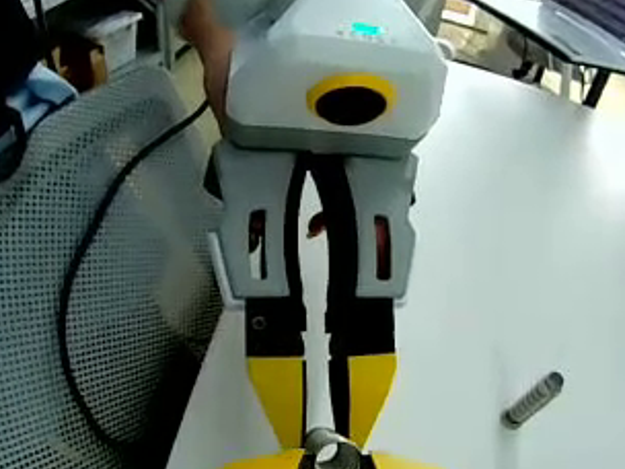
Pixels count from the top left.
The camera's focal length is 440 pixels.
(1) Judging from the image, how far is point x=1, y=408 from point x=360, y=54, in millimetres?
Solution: I'd say 227 millimetres.
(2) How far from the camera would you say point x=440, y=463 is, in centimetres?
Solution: I'd say 23.0 centimetres.
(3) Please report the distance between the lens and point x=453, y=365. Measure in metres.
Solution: 0.282 metres from the camera.
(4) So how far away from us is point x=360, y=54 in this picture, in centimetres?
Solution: Depth: 11.5 centimetres.
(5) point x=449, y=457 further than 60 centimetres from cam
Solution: no
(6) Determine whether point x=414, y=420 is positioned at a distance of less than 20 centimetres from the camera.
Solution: no
